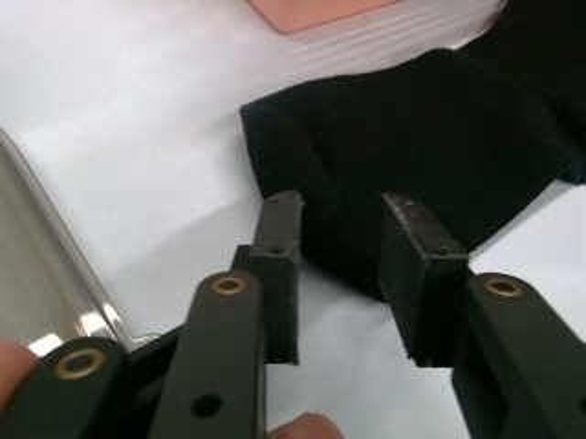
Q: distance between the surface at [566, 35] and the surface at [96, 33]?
0.227 m.
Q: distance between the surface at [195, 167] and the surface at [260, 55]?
0.059 m.
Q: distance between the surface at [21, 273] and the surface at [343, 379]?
0.084 m.
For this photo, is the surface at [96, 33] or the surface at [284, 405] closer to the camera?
The surface at [284, 405].
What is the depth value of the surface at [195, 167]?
0.125 m.
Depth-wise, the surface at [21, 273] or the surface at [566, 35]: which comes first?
The surface at [21, 273].
